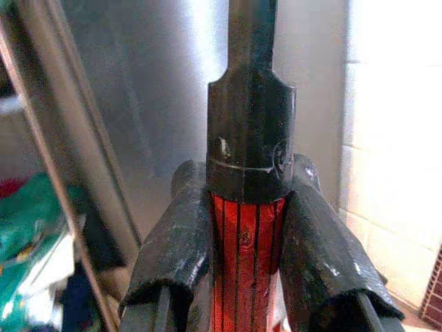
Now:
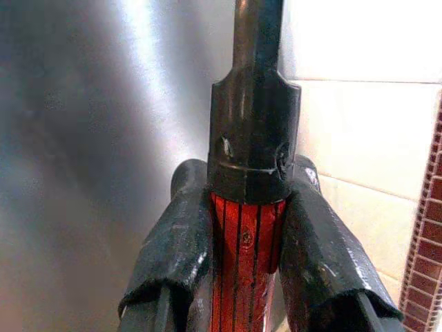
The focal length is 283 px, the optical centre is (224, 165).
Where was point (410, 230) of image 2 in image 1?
out of view
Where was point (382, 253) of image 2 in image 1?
[423, 224]
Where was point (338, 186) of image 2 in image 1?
[387, 162]
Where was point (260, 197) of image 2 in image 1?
on the gripper
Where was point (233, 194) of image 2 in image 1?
on the gripper
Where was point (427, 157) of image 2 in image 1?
out of view
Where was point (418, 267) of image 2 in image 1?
out of view
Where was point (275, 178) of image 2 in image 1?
on the gripper
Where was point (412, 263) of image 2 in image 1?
out of view
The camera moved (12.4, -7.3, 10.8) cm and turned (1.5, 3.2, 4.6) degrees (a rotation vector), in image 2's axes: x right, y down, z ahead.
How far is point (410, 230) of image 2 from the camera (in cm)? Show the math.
Same point in image 1: out of view, so can't triangulate
Depth by eye ≈ 58.6 cm
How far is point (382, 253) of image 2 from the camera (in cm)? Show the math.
Same point in image 1: (423, 224)
Lens distortion: small
With the camera's turn undone = (423, 224) rotated by (-1.5, -3.2, -4.6) degrees = (405, 214)
Disparity in y = 214 - 253 = -39 px
Pixels from centre = 214 - 165 = 49 px
Depth = (focal length · move down - pixels from centre · move ahead) / disparity = (283 · (-7.3) - 49 · 10.8) / (-39) = (-2065.9 - 529.2) / (-39) = -2595.1 / (-39) = 66.5 cm
